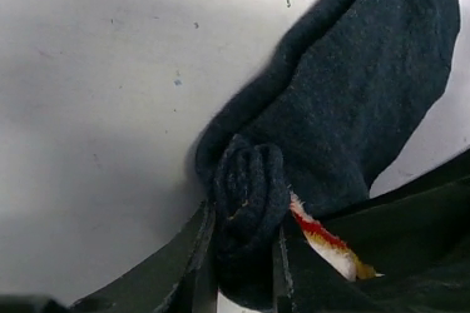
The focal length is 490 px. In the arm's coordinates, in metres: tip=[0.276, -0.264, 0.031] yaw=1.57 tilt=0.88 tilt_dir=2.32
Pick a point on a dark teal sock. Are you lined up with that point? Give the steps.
Dark teal sock: pixel (357, 92)
Where the gripper would land if lowered straight down: (211, 195)
Gap right in the image: about 0.059 m
Gap up in the image: about 0.029 m
Image right, in the arm's axes = (cos(yaw), sin(yaw)) = (cos(1.57), sin(1.57)) = (0.001, 1.000)
Image up, in the arm's axes = (-sin(yaw), cos(yaw)) = (-1.000, 0.001)
Move = gap right * image right + gap up * image up = 0.059 * (0.001, 1.000) + 0.029 * (-1.000, 0.001) = (-0.029, 0.059) m
Target = tip + move = (0.276, -0.264) + (-0.029, 0.059) = (0.247, -0.205) m
Length of the move = sqrt((-0.029)^2 + 0.059^2) = 0.066 m
Lined up (within 0.02 m)? 0.066 >= 0.02, so no
